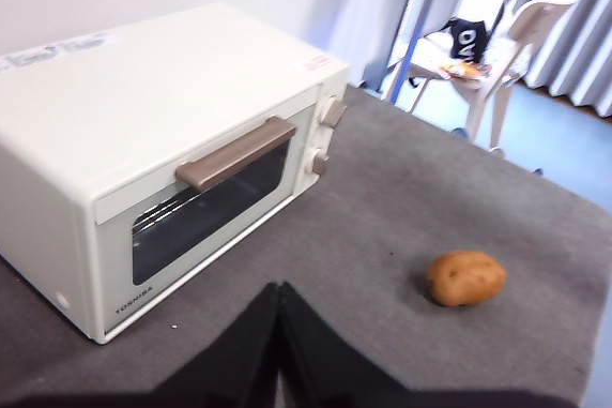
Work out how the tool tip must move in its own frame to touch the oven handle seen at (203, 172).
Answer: 6.0 cm left, 4.3 cm down, 26.3 cm forward
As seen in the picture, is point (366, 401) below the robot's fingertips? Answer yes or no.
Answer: Yes
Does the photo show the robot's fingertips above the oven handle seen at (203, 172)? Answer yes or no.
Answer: No
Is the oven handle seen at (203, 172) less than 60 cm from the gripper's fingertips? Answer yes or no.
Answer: Yes
